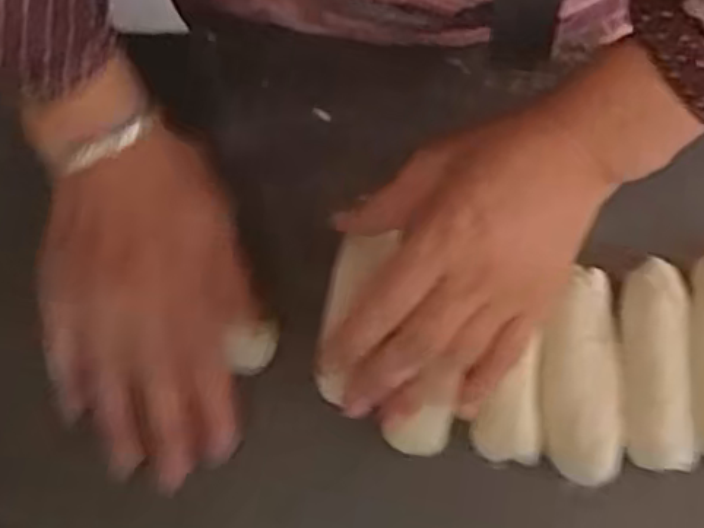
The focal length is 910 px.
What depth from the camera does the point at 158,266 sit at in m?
0.476

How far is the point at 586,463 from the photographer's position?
0.456 m

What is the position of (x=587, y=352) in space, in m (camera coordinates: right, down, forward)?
(0.123, 0.046, 0.468)

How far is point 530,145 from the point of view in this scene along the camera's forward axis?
1.361 ft

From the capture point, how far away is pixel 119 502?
496 millimetres

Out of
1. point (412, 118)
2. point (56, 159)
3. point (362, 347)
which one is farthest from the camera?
point (412, 118)

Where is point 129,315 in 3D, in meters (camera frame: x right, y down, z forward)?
(-0.112, 0.026, 0.478)

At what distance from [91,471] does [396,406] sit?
170 millimetres

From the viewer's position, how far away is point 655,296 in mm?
474

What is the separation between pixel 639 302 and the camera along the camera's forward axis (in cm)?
47.6

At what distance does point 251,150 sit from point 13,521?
0.234 meters

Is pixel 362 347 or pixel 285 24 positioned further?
pixel 285 24

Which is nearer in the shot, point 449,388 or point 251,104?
point 449,388

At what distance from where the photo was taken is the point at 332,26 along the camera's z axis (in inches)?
20.40

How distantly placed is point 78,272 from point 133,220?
39 mm

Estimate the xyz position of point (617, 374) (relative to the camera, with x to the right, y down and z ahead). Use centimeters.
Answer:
(13.7, 5.7, 46.4)

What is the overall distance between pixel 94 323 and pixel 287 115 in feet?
0.543

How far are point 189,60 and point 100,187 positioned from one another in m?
0.102

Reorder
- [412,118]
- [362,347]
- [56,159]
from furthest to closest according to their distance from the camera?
1. [412,118]
2. [56,159]
3. [362,347]

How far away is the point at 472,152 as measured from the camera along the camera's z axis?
16.77 inches

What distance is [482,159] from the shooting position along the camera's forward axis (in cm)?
42.1

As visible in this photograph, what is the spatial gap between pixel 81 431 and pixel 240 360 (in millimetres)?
94
